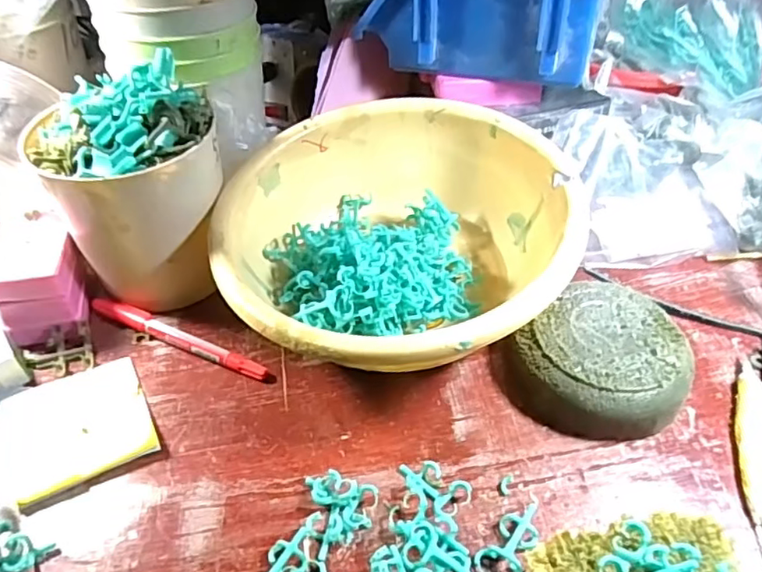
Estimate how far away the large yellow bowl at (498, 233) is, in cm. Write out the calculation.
Edge pixels: (208, 235), (588, 233)
Real span across the view ≈ 25.2 cm
Apparent span = √((588 − 208)² + (235 − 233)²) = 380 px
Focal length ≈ 580 px
Distance from the camera = focal length × real span / apparent span = 580 × 25.2 / 380 = 38.5 cm
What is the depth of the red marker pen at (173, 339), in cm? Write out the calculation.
Edge pixels: (92, 299), (273, 380)
Real span across the view ≈ 13.2 cm
Apparent span = √((273 − 92)² + (380 − 299)²) = 198 px
Distance from the camera = focal length × real span / apparent span = 580 × 13.2 / 198 = 38.7 cm
